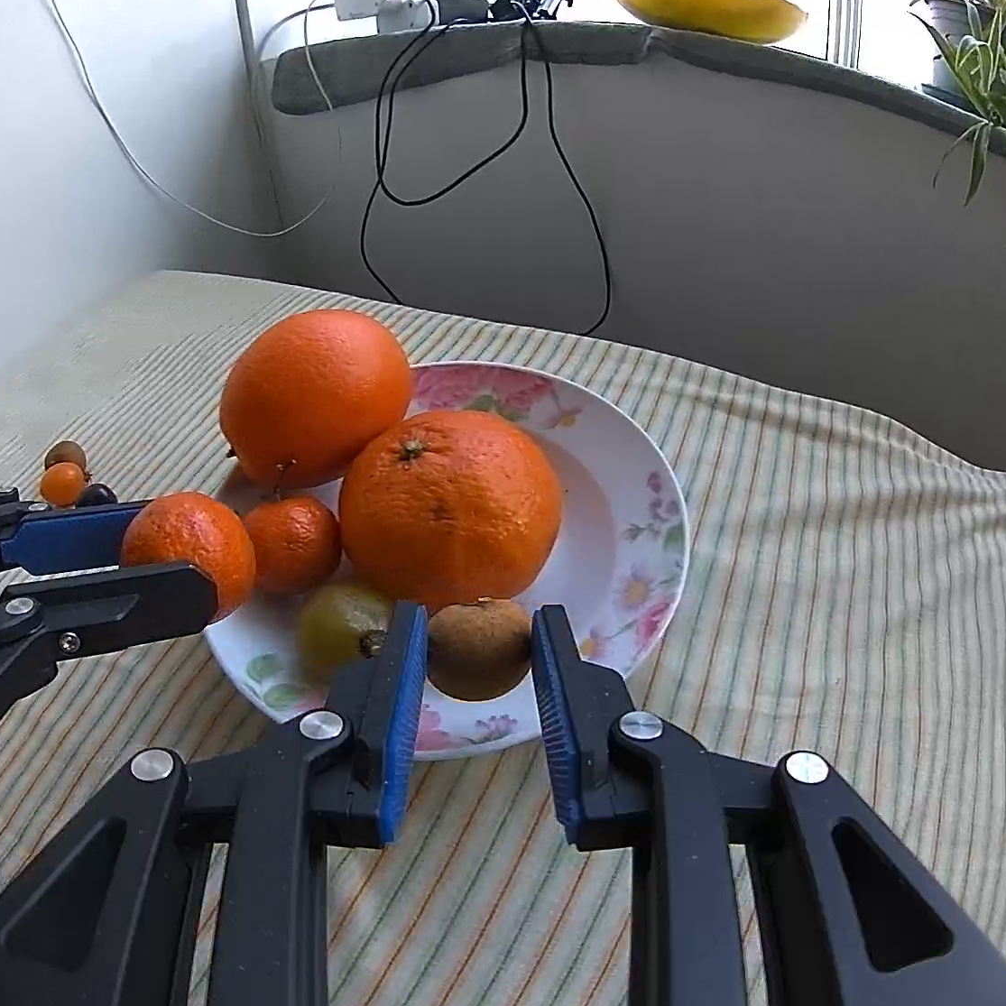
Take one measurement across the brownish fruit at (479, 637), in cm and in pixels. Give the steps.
Actual size ≈ 2.2 cm
Opposite edges: (479, 601), (479, 701)
Apparent size = 701 − 601 = 100 px
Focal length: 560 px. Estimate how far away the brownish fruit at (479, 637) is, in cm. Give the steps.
Depth = focal length × actual size ÷ apparent size = 560 × 2.2 ÷ 100 = 12.3 cm
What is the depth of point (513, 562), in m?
0.16
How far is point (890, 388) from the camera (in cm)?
40.2
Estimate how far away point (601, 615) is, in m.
0.17
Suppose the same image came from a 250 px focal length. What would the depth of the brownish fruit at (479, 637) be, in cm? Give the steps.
Depth = focal length × actual size ÷ apparent size = 250 × 2.2 ÷ 100 = 5.5 cm
